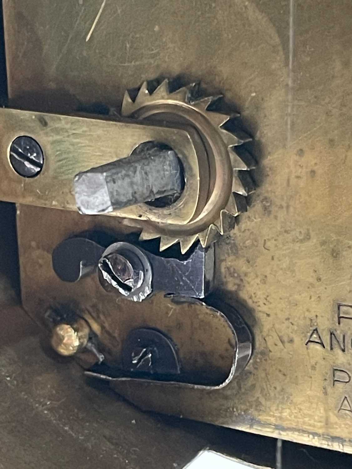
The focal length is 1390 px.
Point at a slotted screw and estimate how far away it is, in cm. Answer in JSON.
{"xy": [26, 156], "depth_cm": 20.7}
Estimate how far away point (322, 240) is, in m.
0.198
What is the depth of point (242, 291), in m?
0.206
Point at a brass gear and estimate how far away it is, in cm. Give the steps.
Position in the image: (218, 161)
Edge pixels: (166, 79), (217, 237)
Size in pixels = √((217 - 166)² + (237 - 79)²) = 166 px
Real size ≈ 2.4 cm
Distance from the camera = focal length × real size / size in pixels = 1390 × 2.4 / 166 = 20.1 cm
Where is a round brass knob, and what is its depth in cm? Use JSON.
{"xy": [70, 337], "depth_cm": 21.9}
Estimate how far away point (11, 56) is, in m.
0.214
